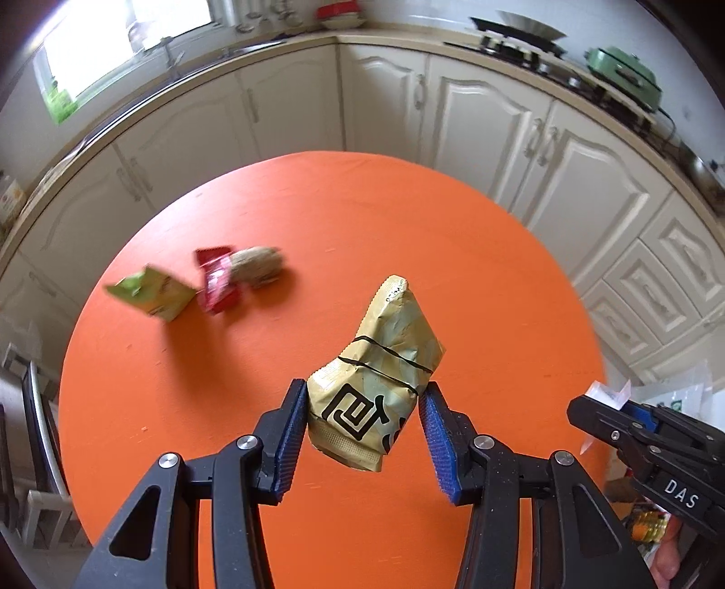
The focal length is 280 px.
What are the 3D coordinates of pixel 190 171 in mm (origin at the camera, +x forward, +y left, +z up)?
(741, 600, 499)

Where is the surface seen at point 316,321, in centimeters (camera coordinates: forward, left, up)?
(24.0, 4.1, -0.4)

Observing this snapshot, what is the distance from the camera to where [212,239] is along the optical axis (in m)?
0.289

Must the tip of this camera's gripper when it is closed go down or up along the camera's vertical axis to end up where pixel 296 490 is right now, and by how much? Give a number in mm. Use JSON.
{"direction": "down", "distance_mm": 97}

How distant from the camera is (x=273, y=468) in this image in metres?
0.066

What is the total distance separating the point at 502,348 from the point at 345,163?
30.0 cm

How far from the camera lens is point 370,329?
0.101 m

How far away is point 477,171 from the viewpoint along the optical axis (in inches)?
33.78

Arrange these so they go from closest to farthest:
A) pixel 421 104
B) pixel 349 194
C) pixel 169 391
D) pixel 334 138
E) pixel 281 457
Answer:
pixel 281 457
pixel 169 391
pixel 349 194
pixel 421 104
pixel 334 138

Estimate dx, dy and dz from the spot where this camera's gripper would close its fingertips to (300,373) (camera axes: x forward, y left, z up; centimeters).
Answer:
(9.0, 5.1, -1.1)

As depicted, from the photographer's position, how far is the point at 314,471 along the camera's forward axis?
0.611ft

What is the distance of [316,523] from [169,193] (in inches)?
40.57

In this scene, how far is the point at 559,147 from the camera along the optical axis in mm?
562

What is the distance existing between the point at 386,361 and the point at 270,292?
7.31 inches

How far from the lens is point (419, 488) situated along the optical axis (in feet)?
0.588

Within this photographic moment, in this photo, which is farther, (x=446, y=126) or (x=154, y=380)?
(x=446, y=126)

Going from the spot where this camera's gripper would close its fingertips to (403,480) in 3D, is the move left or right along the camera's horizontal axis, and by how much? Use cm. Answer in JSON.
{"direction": "right", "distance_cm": 2.9}

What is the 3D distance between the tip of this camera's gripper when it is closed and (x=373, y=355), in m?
0.038

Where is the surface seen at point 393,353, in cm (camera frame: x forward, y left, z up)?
(10.1, -1.1, -1.3)

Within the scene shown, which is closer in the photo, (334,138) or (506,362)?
(506,362)

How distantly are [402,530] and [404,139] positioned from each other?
3.954 feet

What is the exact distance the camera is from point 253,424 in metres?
0.202

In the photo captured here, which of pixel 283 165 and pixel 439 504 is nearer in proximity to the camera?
pixel 439 504

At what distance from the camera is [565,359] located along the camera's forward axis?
217 mm

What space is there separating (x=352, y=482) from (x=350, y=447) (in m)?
0.116

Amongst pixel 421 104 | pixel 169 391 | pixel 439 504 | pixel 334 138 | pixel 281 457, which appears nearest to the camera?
pixel 281 457
